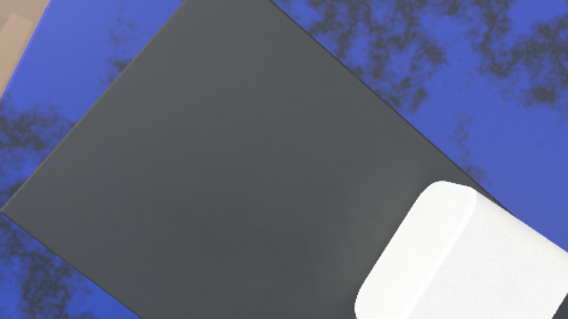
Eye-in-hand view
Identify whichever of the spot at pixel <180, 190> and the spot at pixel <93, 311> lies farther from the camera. The spot at pixel <93, 311>
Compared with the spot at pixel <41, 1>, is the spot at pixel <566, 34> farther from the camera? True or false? False
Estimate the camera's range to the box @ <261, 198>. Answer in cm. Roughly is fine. 13 centimeters
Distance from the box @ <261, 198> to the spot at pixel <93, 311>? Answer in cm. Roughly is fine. 10 centimeters
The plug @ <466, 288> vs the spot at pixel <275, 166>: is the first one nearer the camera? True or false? True
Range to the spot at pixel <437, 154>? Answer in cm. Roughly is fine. 13 centimeters
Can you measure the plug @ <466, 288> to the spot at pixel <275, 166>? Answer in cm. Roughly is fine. 6 centimeters
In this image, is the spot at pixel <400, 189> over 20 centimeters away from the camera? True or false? False
